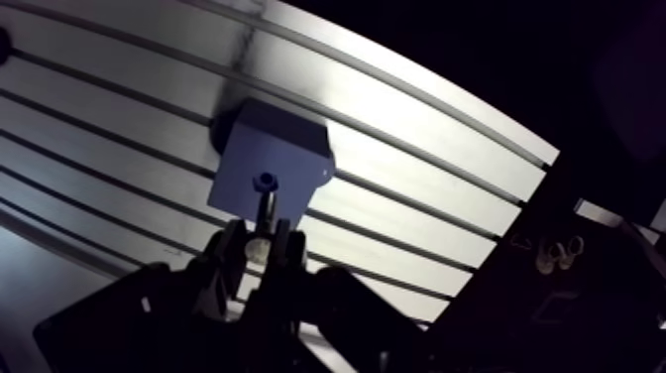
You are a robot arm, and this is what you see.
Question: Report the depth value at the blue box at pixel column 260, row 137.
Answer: Around 26.3 cm.

